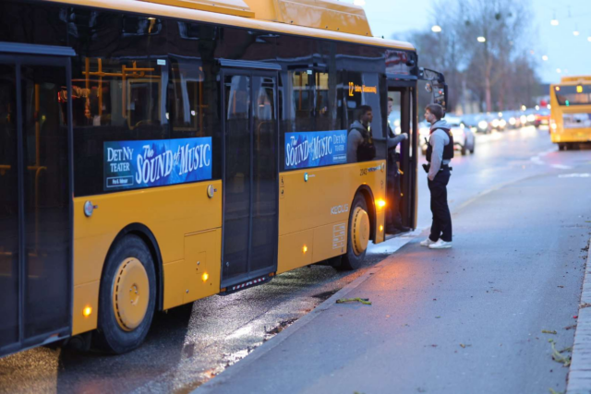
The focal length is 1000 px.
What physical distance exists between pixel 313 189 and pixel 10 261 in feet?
15.9

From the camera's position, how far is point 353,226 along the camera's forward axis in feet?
39.0

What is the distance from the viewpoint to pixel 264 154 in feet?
31.2

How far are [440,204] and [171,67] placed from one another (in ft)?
19.6

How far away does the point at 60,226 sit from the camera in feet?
21.8

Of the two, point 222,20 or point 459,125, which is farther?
point 459,125

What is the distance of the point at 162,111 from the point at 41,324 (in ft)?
6.82

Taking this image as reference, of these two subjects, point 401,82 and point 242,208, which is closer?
point 242,208

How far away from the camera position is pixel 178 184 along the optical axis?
26.5ft

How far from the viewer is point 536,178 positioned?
26828 mm

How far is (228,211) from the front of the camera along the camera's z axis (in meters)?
8.84

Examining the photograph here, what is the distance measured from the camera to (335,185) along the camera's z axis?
36.9ft

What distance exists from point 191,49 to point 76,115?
174 cm

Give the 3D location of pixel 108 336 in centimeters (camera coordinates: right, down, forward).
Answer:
(-137, 102, 732)

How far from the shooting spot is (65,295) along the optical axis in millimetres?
6766

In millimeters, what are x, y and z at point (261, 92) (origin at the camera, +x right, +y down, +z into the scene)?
(-319, -986, 9484)

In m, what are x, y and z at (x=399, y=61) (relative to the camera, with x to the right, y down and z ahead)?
(1.37, -1.79, 13.27)

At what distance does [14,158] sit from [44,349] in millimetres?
2081

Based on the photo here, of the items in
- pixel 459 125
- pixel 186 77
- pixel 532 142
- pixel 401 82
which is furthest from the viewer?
pixel 532 142

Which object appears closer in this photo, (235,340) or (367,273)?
(235,340)

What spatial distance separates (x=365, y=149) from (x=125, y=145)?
17.2 ft

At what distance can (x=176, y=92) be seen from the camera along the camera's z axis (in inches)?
316

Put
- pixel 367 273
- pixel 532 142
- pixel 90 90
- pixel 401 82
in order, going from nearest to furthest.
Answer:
pixel 90 90, pixel 367 273, pixel 401 82, pixel 532 142
